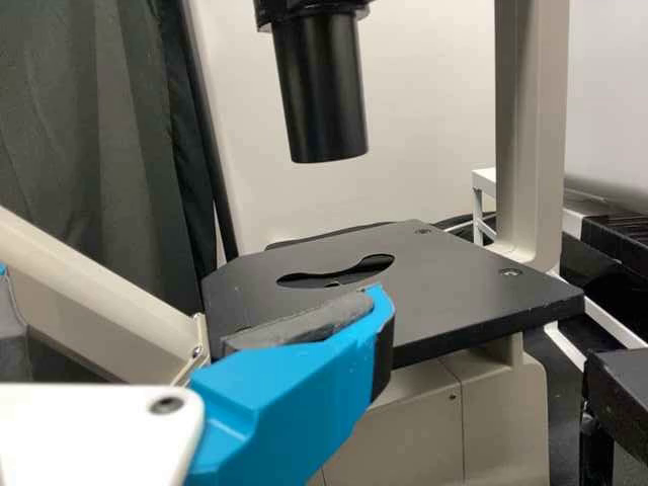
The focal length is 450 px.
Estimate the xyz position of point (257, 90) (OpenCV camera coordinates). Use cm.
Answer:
(-11.7, -27.8, 85.4)

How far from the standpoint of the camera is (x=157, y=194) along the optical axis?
2.786 ft

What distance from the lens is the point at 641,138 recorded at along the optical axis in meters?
0.351

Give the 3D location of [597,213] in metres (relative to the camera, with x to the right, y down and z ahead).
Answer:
(0.258, -0.024, 0.427)

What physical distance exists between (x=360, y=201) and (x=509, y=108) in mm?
626

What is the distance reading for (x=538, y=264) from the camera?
31.7cm

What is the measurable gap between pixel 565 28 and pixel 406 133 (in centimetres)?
62.4

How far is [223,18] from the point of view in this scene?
815mm

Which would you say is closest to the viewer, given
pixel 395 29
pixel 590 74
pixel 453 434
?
pixel 453 434

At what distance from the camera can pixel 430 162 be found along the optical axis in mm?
914

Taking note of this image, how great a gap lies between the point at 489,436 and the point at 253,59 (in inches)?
29.39

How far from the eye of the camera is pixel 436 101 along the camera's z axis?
0.879 meters

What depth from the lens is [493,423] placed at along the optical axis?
289mm

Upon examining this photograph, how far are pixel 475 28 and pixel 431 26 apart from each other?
81mm

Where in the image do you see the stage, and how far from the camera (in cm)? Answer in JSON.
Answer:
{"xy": [477, 295], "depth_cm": 25.2}

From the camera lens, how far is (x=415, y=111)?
2.897 feet

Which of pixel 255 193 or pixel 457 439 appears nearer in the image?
pixel 457 439

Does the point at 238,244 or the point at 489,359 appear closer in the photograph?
the point at 489,359
